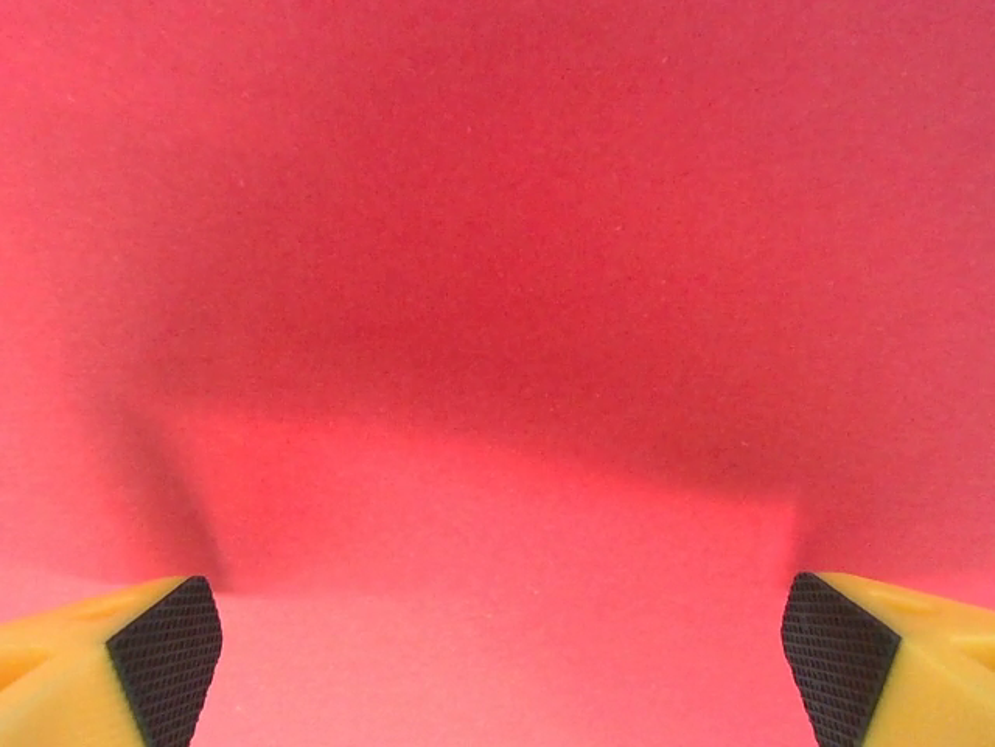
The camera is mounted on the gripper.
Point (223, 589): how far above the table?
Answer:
0 mm.
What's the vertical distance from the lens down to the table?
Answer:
74 mm.
